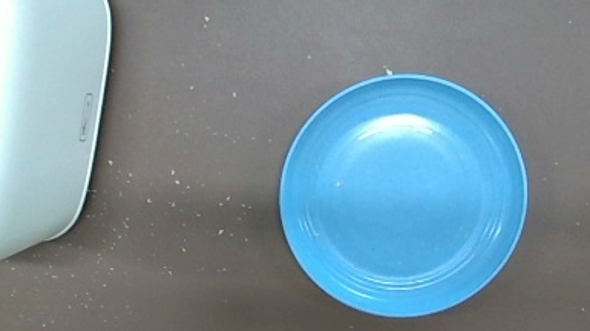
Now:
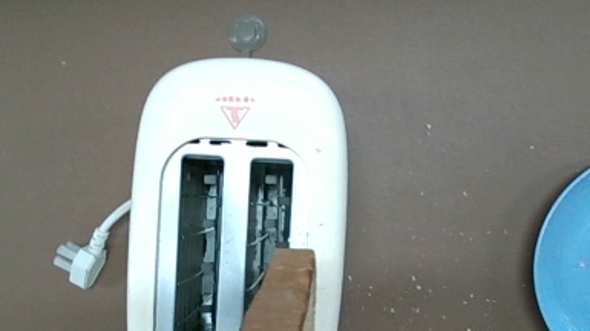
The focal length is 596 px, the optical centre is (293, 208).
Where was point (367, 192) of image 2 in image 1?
[136, 78]
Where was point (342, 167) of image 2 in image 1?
[16, 35]
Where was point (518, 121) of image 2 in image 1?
[299, 28]
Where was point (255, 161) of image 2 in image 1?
out of view
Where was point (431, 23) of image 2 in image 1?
out of view
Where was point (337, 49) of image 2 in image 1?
out of view
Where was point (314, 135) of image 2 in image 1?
out of view
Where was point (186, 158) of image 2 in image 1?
out of view
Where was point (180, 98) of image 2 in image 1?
out of view
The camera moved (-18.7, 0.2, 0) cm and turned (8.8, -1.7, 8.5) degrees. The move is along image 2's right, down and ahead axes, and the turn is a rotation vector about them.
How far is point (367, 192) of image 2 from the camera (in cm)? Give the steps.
Same point in image 1: (136, 78)
Lens distortion: small
Corrected for the turn = (136, 78) rotated by (-8.8, 1.7, -8.5) degrees = (147, 194)
Parallax in x = 147 - 367 = -220 px
Pixels from centre = 147 - 293 = -146 px
Depth = (focal length * move right - pixels from centre * move ahead) / parallax = (596 * (-18.7) - (-146) * 0) / (-220) = (-11145.2 - 0) / (-220) = -11145.2 / (-220) = 50.7 cm
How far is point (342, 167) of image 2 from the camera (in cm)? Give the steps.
Same point in image 1: (16, 35)
Lens distortion: small
Corrected for the turn = (16, 35) rotated by (-8.8, 1.7, -8.5) degrees = (29, 171)
Parallax in x = 29 - 342 = -313 px
Pixels from centre = 29 - 293 = -264 px
Depth = (focal length * move right - pixels from centre * move ahead) / parallax = (596 * (-18.7) - (-264) * 0) / (-313) = (-11145.2 - 0) / (-313) = -11145.2 / (-313) = 35.6 cm
